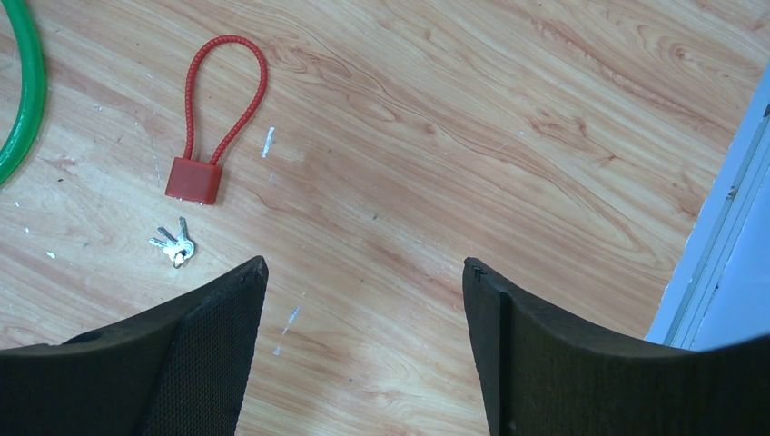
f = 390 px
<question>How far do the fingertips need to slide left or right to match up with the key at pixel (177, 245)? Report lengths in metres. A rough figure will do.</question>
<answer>left 0.16</answer>
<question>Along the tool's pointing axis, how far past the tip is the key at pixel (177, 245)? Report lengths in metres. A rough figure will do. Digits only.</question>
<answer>0.10</answer>
